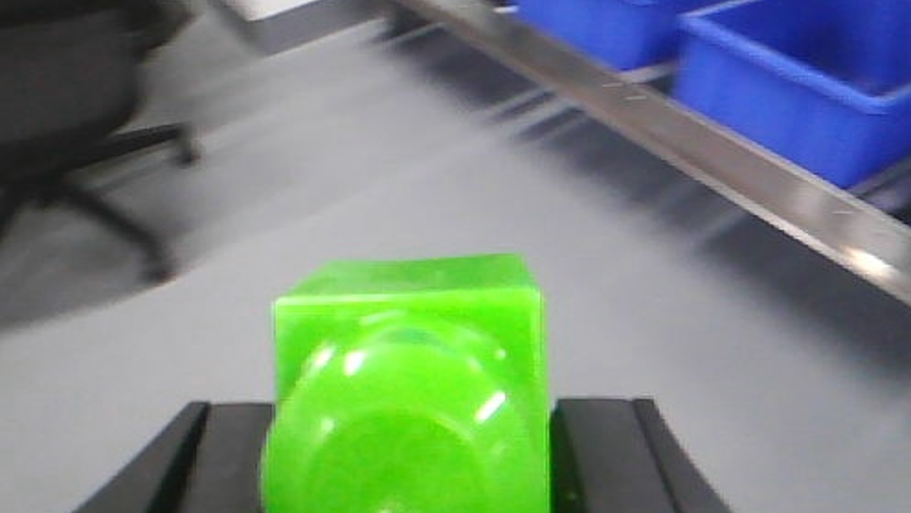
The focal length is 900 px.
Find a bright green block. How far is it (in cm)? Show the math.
Position in the image: (408, 445)
Edges: (263, 472), (547, 468)
Size in pixels = √((547 - 263)² + (472 - 468)²) = 284 px
Actual size ≈ 3.0 cm
Depth = focal length · actual size / size in pixels = 900 · 3.0 / 284 = 9.5 cm
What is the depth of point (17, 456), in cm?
145.2
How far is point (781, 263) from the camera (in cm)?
172.0
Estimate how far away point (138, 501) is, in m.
0.092
